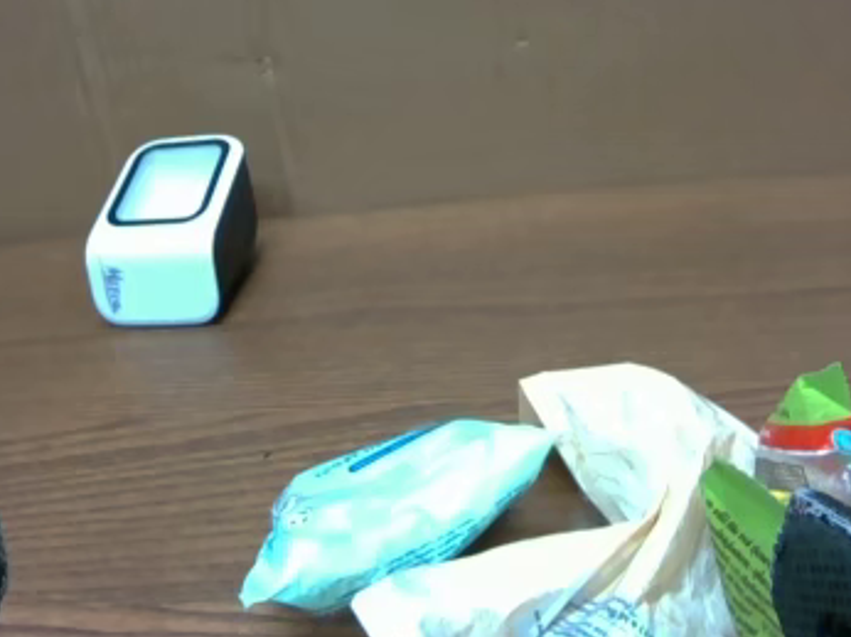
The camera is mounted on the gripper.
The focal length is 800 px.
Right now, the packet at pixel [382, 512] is 20.0cm from the gripper tips.
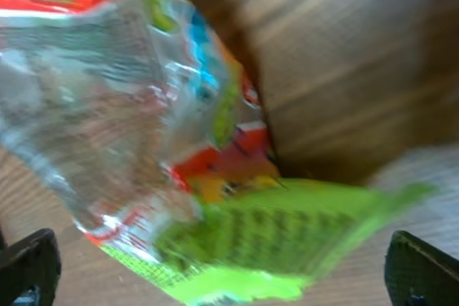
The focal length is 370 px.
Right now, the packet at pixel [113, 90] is 5.0cm from the gripper tips.
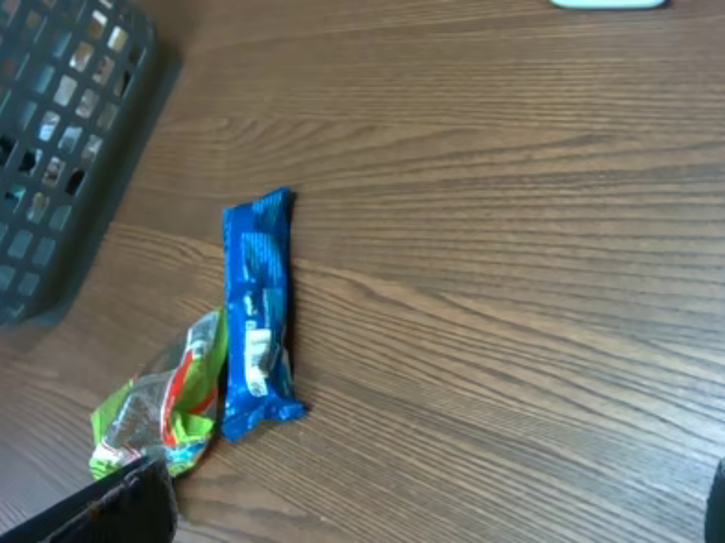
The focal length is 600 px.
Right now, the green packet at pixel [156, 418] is 37.9cm from the gripper tips.
